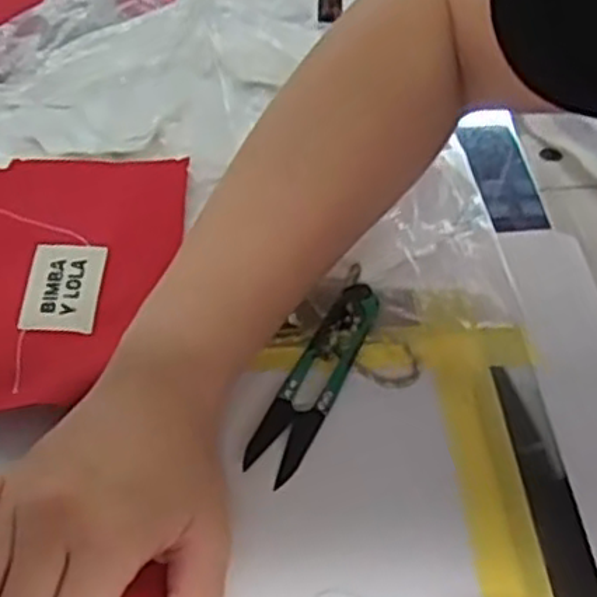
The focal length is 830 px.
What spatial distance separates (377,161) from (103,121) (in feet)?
0.538

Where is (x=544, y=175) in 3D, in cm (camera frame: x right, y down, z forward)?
(13.2, -6.4, 51.2)

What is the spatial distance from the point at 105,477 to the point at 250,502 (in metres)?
0.069

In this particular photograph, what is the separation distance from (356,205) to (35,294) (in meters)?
0.148

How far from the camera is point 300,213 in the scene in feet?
1.110

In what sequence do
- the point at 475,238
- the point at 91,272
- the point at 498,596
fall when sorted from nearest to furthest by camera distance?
the point at 498,596 < the point at 91,272 < the point at 475,238

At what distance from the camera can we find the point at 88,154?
42.8 centimetres

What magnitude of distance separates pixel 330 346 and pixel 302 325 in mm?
18

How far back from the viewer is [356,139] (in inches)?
13.71

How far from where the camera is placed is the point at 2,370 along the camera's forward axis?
0.341 m

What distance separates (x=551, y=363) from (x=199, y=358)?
0.158m

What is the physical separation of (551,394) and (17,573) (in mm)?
235

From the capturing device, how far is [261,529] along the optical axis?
307mm

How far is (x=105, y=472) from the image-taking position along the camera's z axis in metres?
0.268

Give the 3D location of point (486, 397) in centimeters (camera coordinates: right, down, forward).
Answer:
(7.7, 4.2, 36.2)

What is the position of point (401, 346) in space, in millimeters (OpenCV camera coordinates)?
(44, 22, 376)

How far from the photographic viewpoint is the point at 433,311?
1.293 ft

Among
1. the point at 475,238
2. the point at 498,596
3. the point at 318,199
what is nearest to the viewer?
the point at 498,596

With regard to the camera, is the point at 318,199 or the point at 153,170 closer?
the point at 318,199

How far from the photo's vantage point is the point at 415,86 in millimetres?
359

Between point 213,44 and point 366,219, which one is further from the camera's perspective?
point 213,44

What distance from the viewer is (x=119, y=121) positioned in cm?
45.2

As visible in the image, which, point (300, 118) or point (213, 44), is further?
point (213, 44)
